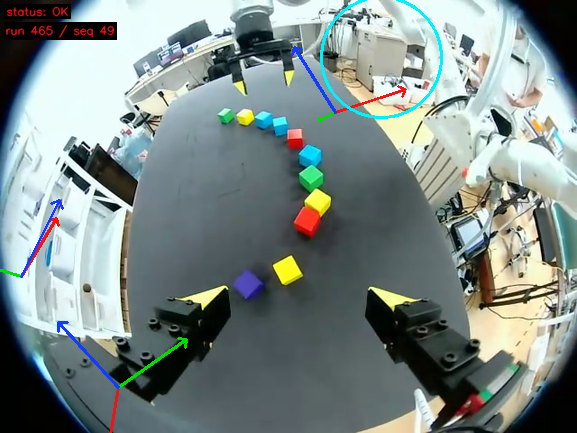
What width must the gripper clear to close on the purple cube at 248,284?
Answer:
36 millimeters
